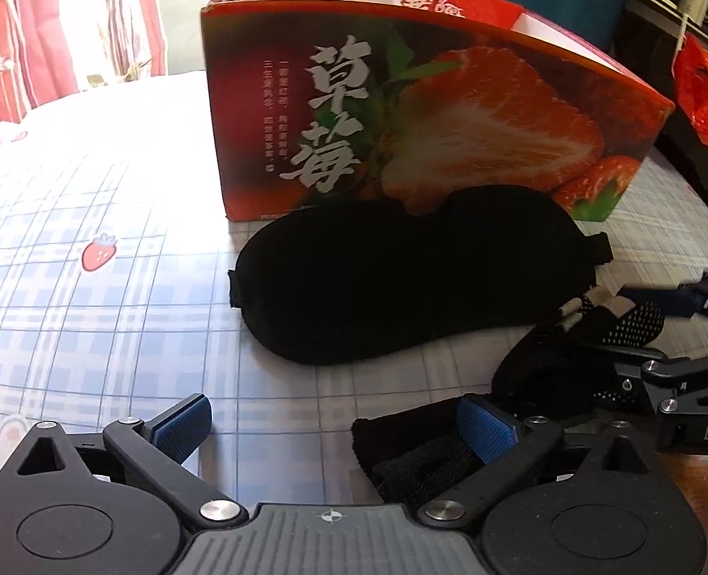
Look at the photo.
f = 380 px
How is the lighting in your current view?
Bright light washes out the upper left of the table, while the dark items and the right side are in shadow.
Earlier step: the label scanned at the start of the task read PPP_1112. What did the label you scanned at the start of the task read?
The label scanned at the start read PPP_1112.
From the camera, how far is the point at (x=279, y=385)? Report lengths in cm. Tell me briefly.
The depth of the point at (x=279, y=385) is 16.2 cm.
Estimate the camera's range to the point at (x=603, y=183). Report lengths in cm. Use a full sentence.
The point at (x=603, y=183) appears at a camera distance of 23.8 cm.
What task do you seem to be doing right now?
I seem to be handling a dark piece of fabric on a table, with another gripper also close to it.
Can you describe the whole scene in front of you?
A table covered in a pale blue plaid cloth holds a black sleep mask and a dark bundle of fabric with some dotted parts. Behind them is a red box printed with strawberries and large white Chinese characters. My gripper's jaws with blue pads are at the bottom, and part of another gripper reaches in from the right.
